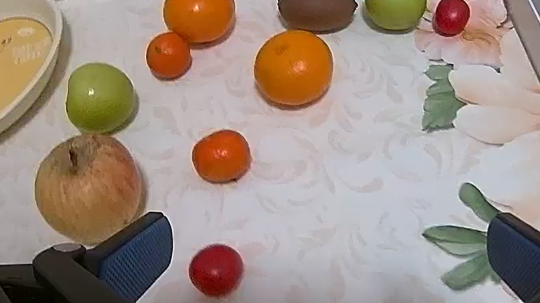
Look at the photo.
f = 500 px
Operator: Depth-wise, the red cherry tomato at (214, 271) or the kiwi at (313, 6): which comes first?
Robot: That's the red cherry tomato.
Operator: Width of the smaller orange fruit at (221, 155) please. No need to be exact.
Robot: roughly 0.04m
